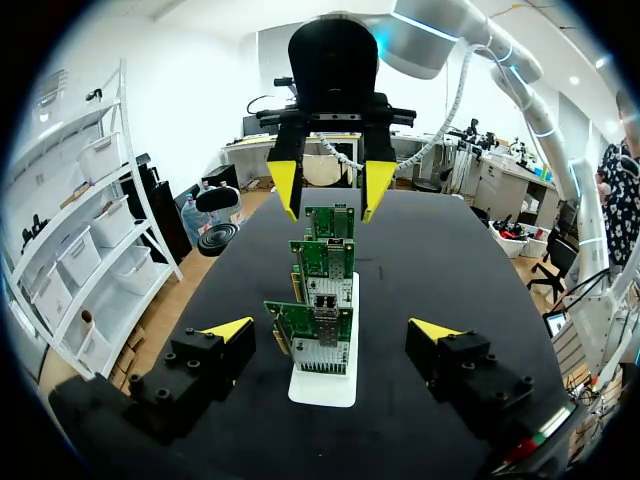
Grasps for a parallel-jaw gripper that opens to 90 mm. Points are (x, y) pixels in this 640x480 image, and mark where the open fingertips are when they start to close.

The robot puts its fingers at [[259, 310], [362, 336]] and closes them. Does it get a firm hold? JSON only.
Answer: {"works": true}

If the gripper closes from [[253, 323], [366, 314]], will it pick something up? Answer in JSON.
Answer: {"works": true}

